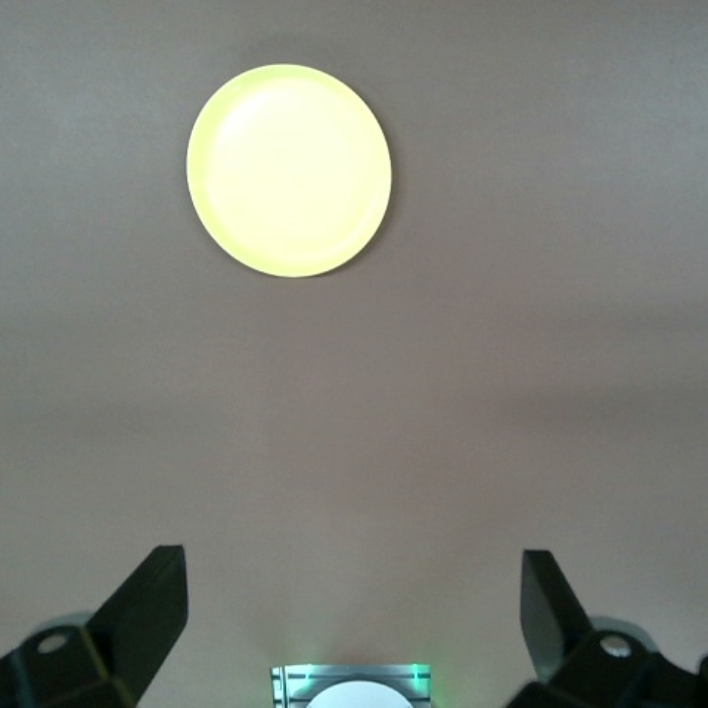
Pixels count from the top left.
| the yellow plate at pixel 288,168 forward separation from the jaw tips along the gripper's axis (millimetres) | 389 |
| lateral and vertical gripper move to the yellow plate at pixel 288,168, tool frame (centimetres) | 8.7 left, 19.0 up |
